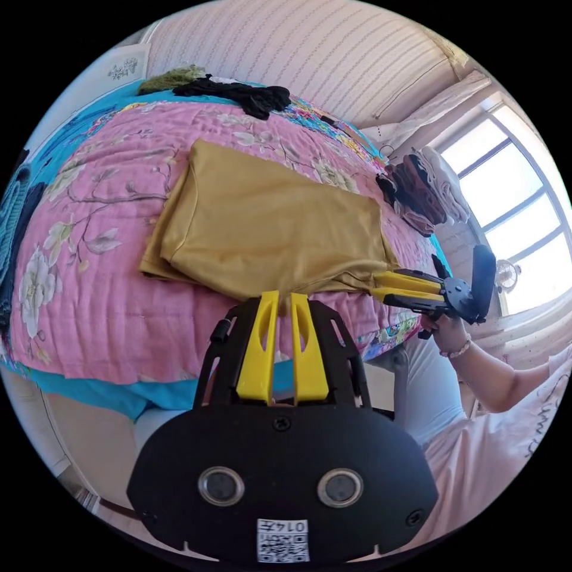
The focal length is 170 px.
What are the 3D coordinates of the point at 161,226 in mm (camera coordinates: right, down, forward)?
(-146, -75, 152)

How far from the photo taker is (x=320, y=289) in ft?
0.759

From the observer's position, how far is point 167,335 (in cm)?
14.0

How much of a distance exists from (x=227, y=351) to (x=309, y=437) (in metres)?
0.052

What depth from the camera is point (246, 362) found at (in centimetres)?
7.1

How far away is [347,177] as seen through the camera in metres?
0.442

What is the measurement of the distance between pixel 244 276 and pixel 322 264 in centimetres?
11.9

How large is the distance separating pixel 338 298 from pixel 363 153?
1082 mm

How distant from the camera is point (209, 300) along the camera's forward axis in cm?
16.9

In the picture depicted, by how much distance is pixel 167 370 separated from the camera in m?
0.135

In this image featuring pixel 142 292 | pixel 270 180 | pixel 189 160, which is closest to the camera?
pixel 142 292

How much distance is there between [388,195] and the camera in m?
0.552

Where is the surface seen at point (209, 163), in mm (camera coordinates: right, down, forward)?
(-129, -207, 207)

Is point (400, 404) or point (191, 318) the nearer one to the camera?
point (191, 318)

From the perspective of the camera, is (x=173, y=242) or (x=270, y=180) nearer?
(x=173, y=242)

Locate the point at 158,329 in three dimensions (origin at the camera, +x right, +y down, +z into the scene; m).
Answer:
(-0.132, 0.039, 0.137)

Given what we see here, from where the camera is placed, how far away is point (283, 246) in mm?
233

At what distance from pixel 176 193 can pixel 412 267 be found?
593 mm

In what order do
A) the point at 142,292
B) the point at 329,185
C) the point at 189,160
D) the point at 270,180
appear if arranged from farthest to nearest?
the point at 329,185 → the point at 270,180 → the point at 189,160 → the point at 142,292

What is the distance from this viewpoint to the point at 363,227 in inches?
13.68

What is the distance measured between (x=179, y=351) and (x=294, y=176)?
37.2 centimetres

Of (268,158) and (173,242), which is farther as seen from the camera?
(268,158)

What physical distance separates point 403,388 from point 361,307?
0.305 metres
